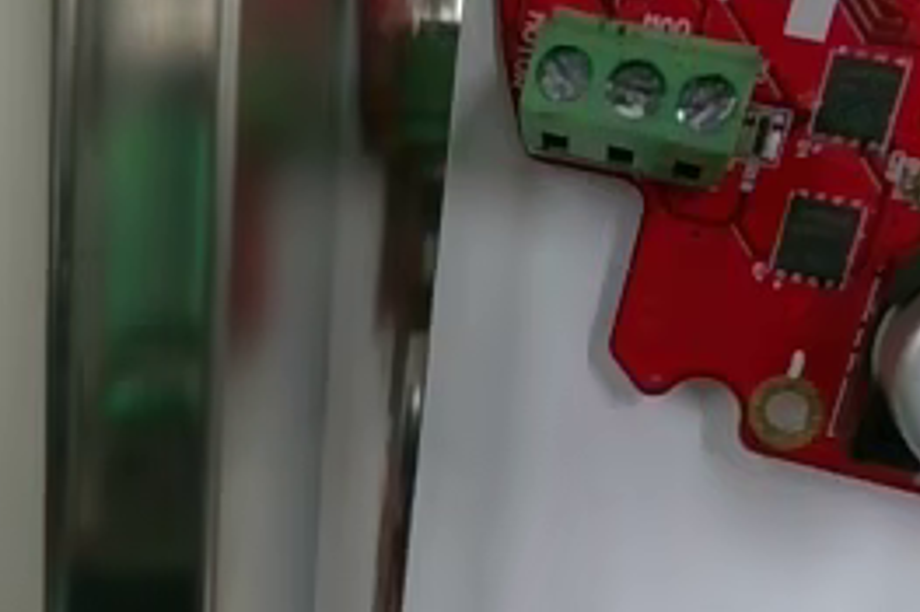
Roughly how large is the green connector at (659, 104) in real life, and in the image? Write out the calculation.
Physical span ≈ 1.5 cm
Endpoints: (525, 79), (742, 120)
Span in the image = √((742 - 525)² + (120 - 79)²) = 221 px
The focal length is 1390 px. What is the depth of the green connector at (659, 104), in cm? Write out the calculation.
Distance from the camera = focal length · physical span / span in the image = 1390 · 1.5 / 221 = 9.4 cm
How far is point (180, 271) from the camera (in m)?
0.086
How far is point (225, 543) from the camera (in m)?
0.092
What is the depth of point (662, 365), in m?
0.110
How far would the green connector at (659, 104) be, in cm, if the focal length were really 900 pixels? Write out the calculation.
Distance from the camera = focal length · physical span / span in the image = 900 · 1.5 / 221 = 6.1 cm
